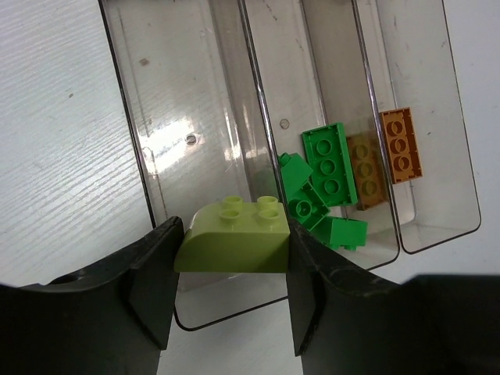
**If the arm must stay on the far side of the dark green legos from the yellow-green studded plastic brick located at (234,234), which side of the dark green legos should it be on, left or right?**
Right.

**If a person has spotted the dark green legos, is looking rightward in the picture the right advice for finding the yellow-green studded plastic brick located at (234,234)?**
No.

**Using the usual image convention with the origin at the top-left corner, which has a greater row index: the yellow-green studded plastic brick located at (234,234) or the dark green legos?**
The yellow-green studded plastic brick.

